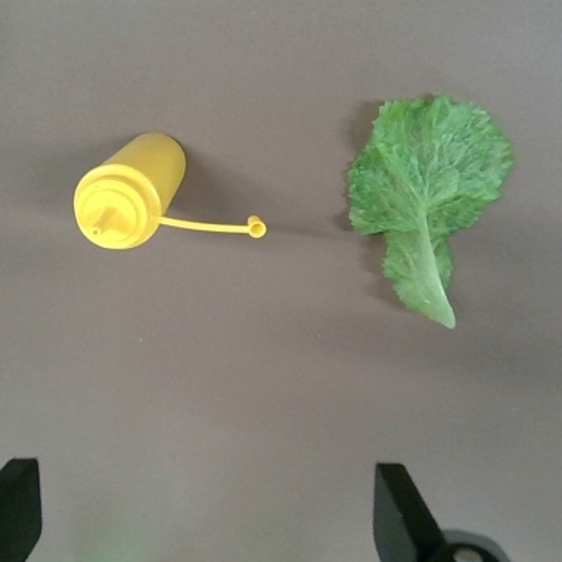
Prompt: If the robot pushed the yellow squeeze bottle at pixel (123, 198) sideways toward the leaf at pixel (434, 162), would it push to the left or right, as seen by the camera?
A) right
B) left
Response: A

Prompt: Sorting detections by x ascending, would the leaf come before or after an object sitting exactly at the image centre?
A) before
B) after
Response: B

